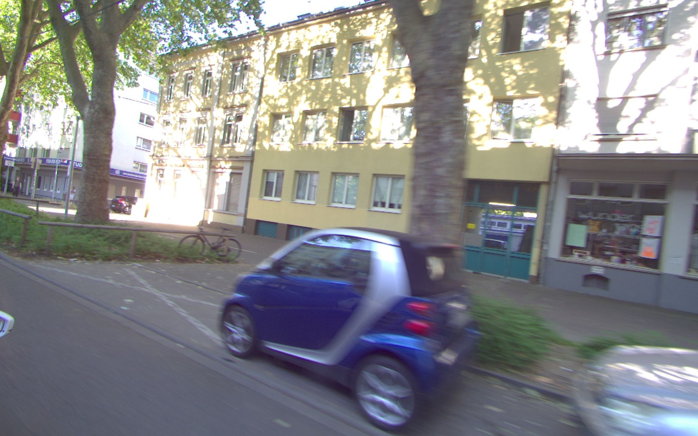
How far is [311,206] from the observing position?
1999 centimetres

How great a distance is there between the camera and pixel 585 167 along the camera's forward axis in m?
13.1

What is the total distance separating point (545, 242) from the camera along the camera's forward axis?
13974mm

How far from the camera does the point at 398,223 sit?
1715 cm

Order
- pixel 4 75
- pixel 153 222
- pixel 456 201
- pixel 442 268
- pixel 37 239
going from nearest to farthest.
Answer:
pixel 442 268
pixel 456 201
pixel 37 239
pixel 4 75
pixel 153 222

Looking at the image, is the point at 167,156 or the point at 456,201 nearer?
the point at 456,201

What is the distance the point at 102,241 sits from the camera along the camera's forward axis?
33.0 ft

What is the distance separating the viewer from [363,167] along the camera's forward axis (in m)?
18.4

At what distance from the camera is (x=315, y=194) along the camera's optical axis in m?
20.3

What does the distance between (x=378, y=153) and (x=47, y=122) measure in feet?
144

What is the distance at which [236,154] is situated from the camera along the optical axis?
77.9ft

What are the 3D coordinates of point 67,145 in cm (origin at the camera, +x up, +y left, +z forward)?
(846, 3014, 3813)

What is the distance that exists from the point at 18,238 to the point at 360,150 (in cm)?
1374

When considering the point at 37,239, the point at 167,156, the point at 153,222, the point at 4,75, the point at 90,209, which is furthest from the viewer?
the point at 167,156

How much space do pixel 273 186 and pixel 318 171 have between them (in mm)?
5179

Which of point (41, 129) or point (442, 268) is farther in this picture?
point (41, 129)

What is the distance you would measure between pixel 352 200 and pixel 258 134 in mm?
8081

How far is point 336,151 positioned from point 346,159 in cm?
82

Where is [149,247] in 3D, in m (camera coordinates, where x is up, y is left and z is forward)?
(-0.49, 5.10, 9.12)

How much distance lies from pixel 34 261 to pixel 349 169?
13.5 m

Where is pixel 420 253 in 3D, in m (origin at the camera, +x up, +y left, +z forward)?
(-0.21, -0.59, 3.02)

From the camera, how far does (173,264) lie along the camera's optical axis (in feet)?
29.4

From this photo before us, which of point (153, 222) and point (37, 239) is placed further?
point (153, 222)
